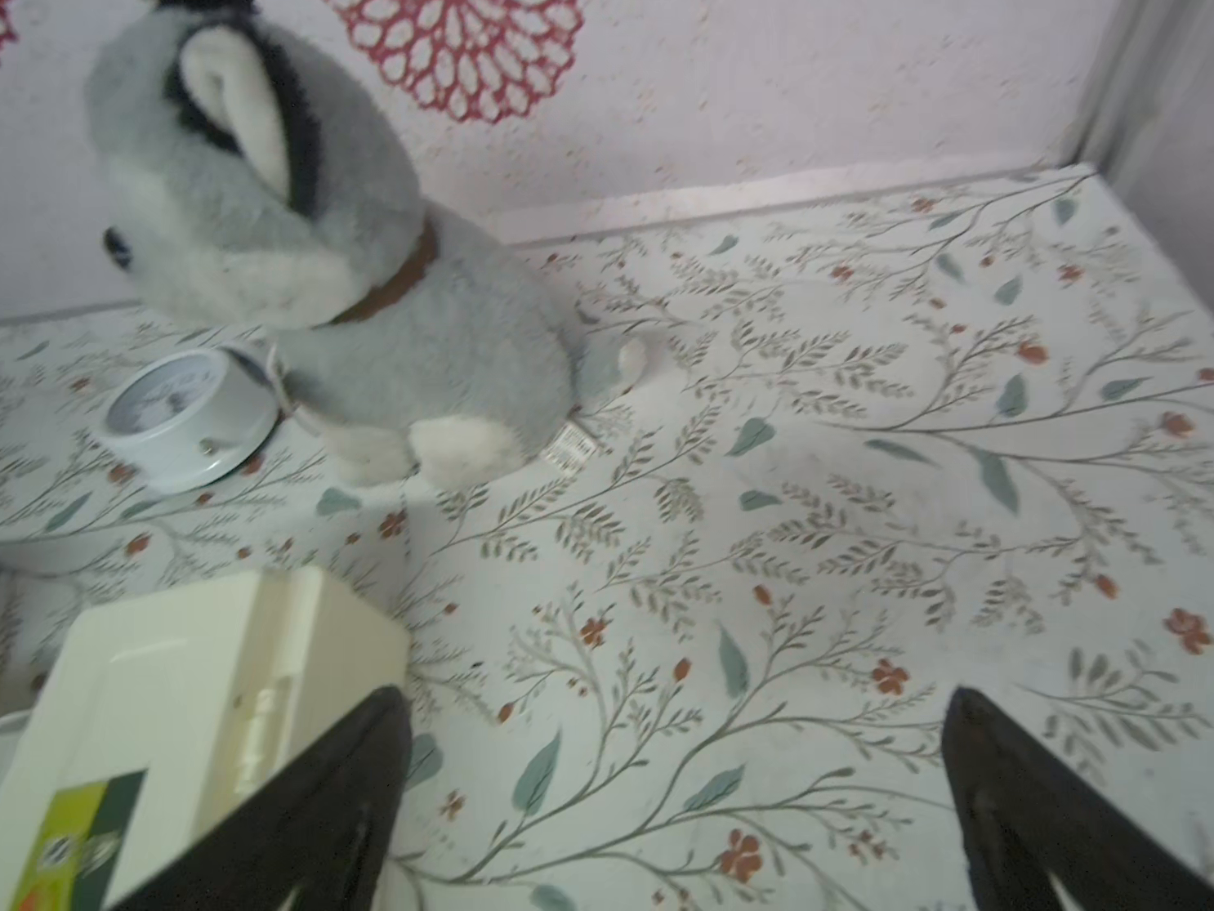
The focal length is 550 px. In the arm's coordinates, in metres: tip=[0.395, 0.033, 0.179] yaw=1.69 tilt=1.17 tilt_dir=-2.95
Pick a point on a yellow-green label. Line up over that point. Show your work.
Yellow-green label: pixel (71, 861)
Where the gripper would land: (743, 826)
Error right in the picture: about -0.195 m
Error up in the picture: about -0.015 m
Picture right, in the arm's axes = (cos(yaw), sin(yaw)) = (cos(1.69), sin(1.69)) = (-0.119, 0.993)
Picture up, in the arm's axes = (-sin(yaw), cos(yaw)) = (-0.993, -0.119)
Move = error right * picture right + error up * picture up = -0.195 * (-0.119, 0.993) + (-0.015) * (-0.993, -0.119) = (0.038, -0.192) m
New position = tip + move = (0.395, 0.033) + (0.038, -0.192) = (0.433, -0.159) m
Distance to move = sqrt(0.038^2 + (-0.192)^2) = 0.196 m
Lined up before moving (within 0.02 m)? 0.196 >= 0.02, so no
